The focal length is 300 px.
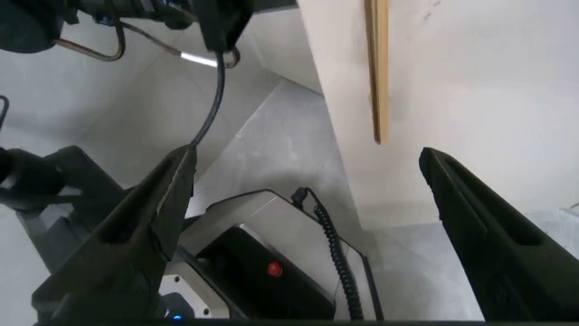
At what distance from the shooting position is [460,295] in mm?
639

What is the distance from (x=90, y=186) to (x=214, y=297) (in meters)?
0.291

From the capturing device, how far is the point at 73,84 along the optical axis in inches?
22.27

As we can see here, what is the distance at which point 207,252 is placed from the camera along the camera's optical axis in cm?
62.6

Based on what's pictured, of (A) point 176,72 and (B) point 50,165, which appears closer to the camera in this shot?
(B) point 50,165

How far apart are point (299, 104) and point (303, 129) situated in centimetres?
10.0

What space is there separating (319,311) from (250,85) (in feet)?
2.172

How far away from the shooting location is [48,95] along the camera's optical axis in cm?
54.6

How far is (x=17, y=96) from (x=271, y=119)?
0.635m

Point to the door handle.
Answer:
(377, 67)

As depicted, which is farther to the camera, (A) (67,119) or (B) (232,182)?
(B) (232,182)

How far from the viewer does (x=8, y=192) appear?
0.418 m

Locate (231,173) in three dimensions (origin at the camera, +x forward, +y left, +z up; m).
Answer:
(0.949, 0.189, -0.031)

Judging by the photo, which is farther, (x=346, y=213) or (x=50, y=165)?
(x=346, y=213)

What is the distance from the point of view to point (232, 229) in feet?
2.113

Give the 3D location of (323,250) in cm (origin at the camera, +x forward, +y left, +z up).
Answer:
(58.2, -6.6, -17.1)

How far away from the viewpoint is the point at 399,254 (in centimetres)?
71.2

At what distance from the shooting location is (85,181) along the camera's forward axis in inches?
19.97
